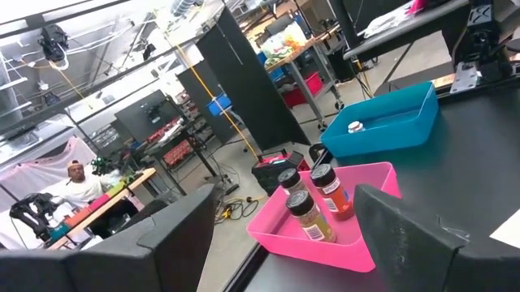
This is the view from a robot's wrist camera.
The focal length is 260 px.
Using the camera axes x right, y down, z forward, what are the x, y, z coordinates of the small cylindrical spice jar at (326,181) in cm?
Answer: (11.3, 5.8, 46.6)
